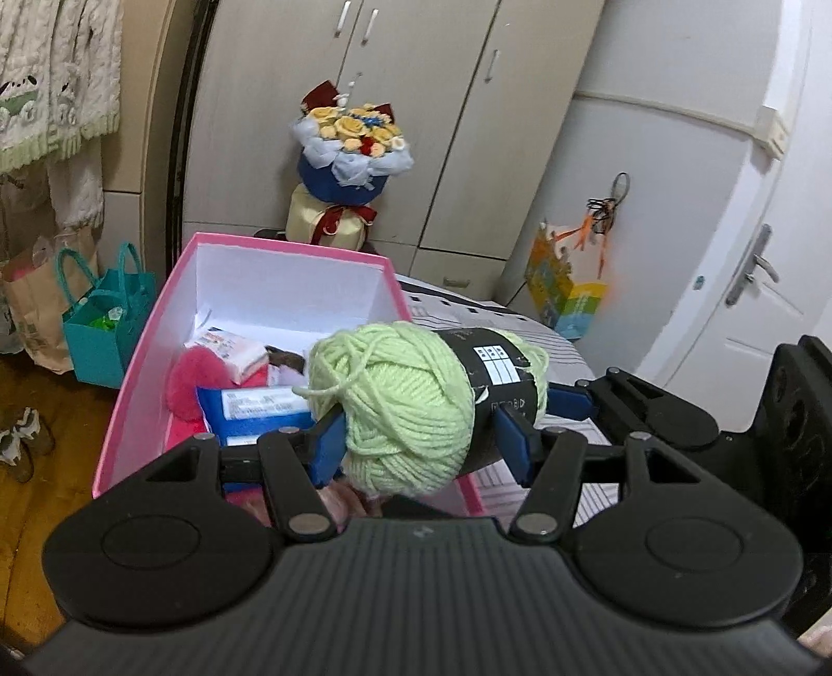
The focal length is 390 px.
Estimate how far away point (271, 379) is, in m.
0.333
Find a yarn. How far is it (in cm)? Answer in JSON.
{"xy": [403, 390], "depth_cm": 13.3}
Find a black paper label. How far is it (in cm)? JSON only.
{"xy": [495, 367], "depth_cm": 16.8}
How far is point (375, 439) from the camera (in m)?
0.126
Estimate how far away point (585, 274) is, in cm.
89.0
